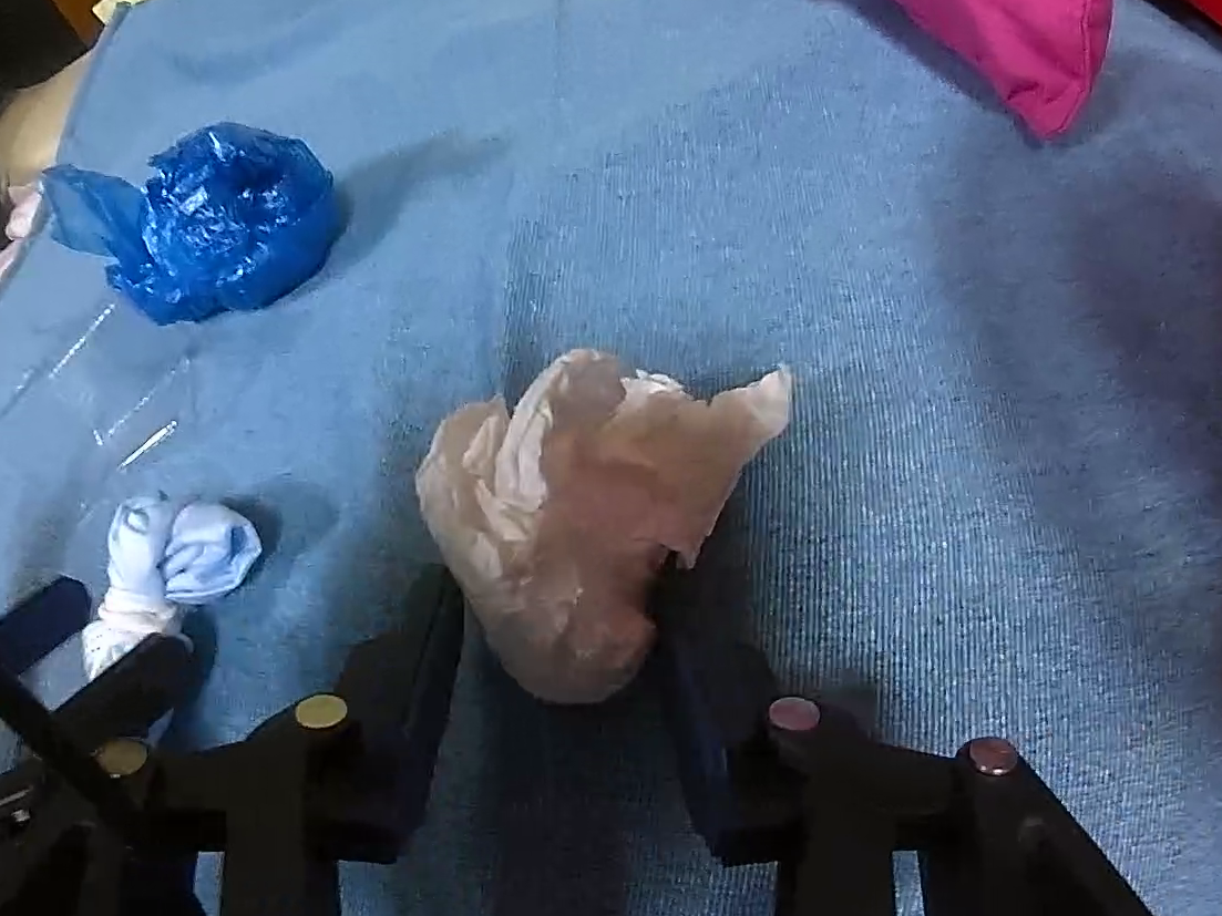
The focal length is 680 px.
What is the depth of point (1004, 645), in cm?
10.3
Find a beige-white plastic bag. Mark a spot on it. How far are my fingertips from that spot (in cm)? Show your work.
Where the fingertips would meet: pixel (554, 591), depth ~ 12.9 cm
Beige-white plastic bag: pixel (553, 510), depth ~ 11.1 cm
Ahead = object depth - fingertip depth = 11.1 - 12.9 = -1.8 cm
Right of the fingertips ~ 0.0 cm
Down from the fingertips ~ -1.9 cm
Straight-line distance = sqrt(ahead**2 + right**2 + down**2) = sqrt((-1.8)**2 + 0.0**2 + (-1.9)**2) = 2.6 cm
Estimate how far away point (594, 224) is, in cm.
19.5
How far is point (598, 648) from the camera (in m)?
0.11
